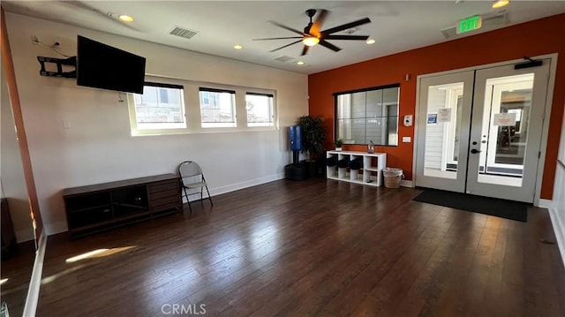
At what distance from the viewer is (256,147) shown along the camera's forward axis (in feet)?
19.2

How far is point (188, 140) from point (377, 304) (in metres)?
4.17

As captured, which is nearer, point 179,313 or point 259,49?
point 179,313

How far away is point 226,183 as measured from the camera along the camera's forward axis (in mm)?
5363

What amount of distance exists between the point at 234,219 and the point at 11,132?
2769 millimetres

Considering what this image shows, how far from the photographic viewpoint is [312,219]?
3637 mm

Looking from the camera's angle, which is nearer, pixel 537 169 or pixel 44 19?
pixel 44 19

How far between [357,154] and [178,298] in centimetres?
476

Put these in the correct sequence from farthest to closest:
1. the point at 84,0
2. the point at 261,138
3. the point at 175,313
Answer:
1. the point at 261,138
2. the point at 84,0
3. the point at 175,313

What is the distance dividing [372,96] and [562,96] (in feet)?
10.1

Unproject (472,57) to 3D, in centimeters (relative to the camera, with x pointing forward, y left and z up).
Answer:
(426, -344, 182)

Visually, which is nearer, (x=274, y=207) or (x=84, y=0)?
(x=84, y=0)

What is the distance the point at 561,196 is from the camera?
3.10m

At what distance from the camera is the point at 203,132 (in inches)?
195

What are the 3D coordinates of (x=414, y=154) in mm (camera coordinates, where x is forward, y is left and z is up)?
(5152, -2889, 77)

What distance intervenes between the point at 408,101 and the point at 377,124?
903 millimetres

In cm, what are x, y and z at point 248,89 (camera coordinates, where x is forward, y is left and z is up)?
(569, 82, 166)

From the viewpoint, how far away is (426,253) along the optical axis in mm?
2590

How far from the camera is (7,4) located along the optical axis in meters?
2.79

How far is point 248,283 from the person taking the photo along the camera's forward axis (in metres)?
2.19

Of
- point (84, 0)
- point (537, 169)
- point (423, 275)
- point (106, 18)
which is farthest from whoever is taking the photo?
point (537, 169)

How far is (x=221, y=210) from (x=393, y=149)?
4095mm

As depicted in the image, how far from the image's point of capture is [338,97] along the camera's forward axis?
650 cm
